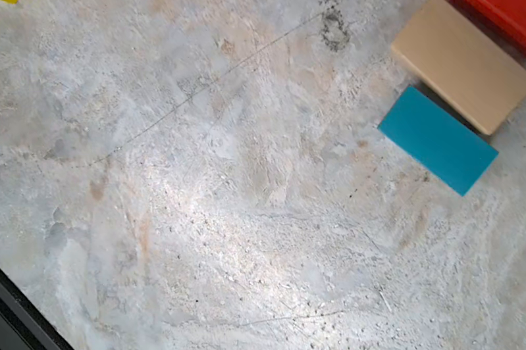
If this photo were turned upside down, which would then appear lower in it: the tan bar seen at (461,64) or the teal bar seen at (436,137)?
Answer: the tan bar
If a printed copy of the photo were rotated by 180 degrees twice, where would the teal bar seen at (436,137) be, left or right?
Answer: right
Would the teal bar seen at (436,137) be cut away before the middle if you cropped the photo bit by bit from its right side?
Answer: yes
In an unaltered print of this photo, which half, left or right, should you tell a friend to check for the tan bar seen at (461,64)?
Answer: right
